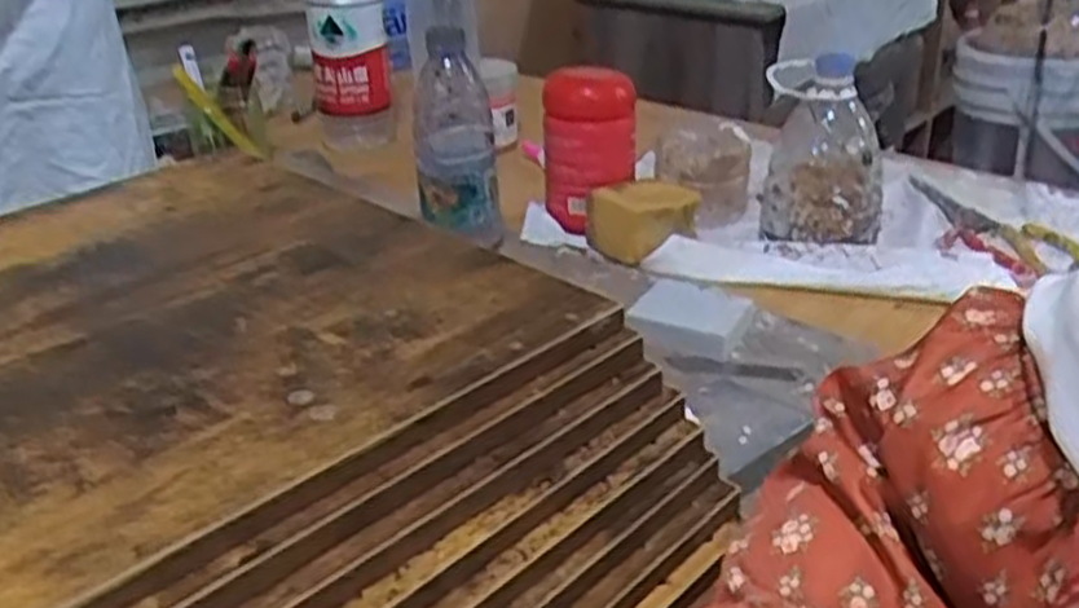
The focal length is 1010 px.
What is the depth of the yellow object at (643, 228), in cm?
87.6
